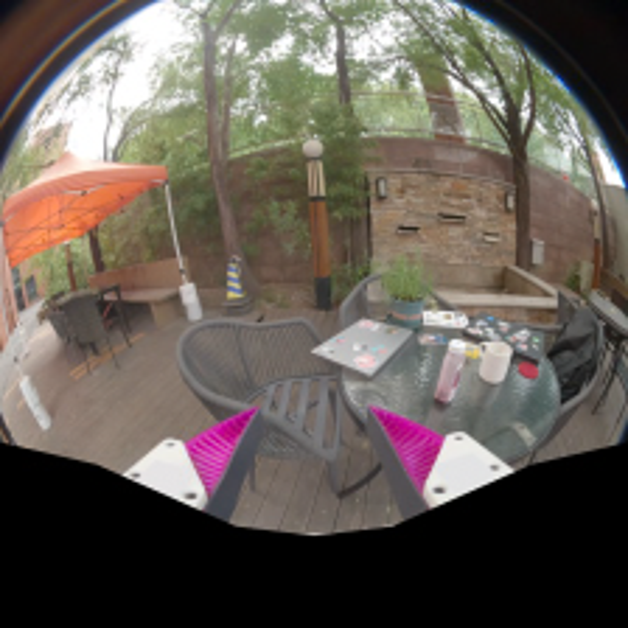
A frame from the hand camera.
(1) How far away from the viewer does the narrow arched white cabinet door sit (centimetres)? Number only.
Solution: narrow arched white cabinet door not found
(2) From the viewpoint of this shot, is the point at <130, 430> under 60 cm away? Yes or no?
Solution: no
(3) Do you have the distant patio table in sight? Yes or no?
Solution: yes
